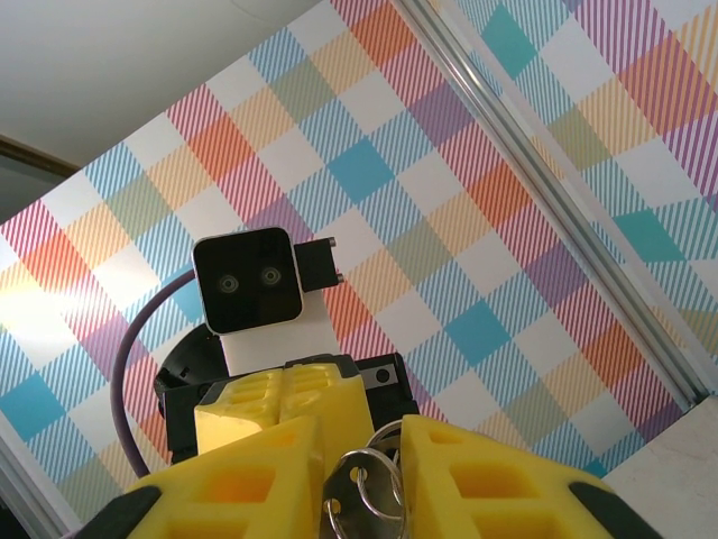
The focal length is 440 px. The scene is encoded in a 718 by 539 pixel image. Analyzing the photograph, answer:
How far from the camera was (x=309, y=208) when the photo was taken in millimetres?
768

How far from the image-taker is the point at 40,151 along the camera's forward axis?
2292 mm

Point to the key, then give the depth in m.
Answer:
[357, 494], 0.107 m

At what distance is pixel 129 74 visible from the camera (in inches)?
82.76

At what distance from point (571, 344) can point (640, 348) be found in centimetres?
12.4

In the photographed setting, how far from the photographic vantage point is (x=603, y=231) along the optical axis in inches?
28.72

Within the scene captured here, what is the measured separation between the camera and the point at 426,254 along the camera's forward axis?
30.39 inches

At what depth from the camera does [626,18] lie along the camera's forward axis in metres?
0.458

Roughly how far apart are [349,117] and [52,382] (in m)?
0.690

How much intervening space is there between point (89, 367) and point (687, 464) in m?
0.952

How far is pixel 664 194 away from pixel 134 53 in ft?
7.223

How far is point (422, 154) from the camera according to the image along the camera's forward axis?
0.775 meters

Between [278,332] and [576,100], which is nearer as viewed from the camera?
[278,332]

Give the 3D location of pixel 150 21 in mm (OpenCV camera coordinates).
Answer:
(-881, -1082, 1897)

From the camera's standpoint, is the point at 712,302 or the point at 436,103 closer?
the point at 712,302

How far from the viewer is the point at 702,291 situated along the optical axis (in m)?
0.611

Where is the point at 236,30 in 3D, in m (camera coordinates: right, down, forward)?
(-0.593, -1.210, 2.206)
